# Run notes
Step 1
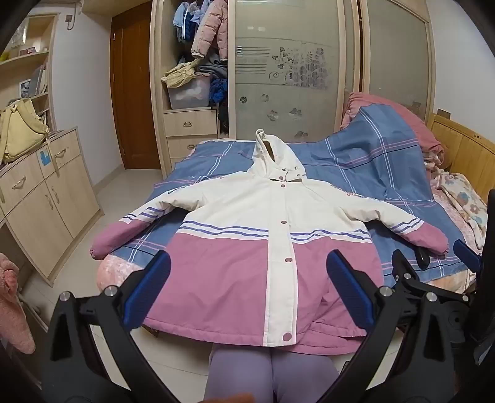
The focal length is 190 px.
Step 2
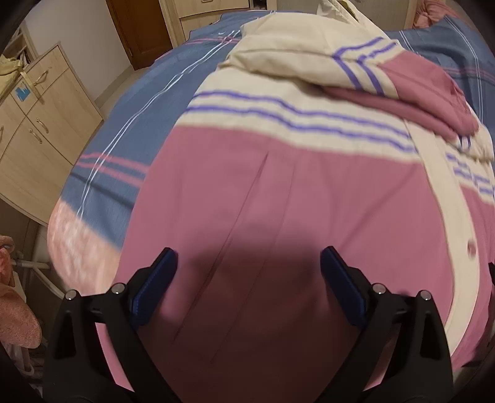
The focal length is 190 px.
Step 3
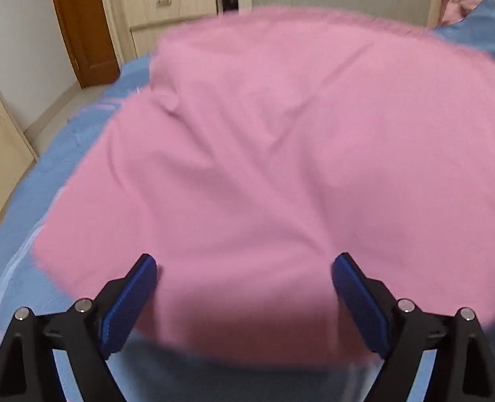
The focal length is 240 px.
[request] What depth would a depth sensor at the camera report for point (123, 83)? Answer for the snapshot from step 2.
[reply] about 1302 mm
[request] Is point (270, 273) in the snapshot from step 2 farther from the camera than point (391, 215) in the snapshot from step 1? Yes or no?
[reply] no
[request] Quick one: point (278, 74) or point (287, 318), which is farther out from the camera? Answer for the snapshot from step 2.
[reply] point (278, 74)
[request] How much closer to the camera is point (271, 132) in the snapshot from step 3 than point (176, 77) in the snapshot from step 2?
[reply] 70 mm
